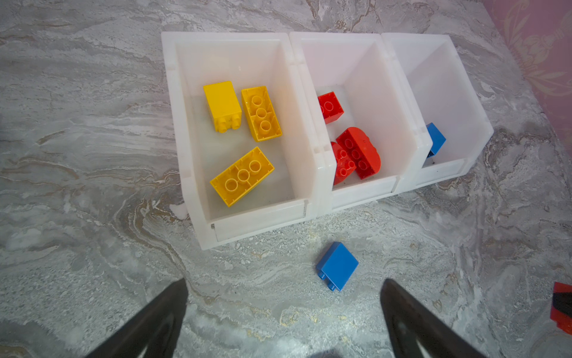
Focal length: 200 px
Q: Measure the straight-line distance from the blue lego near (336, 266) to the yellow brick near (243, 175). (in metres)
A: 0.142 meters
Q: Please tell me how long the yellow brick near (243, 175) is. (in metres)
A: 0.063 meters
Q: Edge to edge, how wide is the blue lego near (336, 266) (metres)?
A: 0.036 meters
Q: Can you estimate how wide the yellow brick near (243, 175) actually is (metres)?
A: 0.033 meters
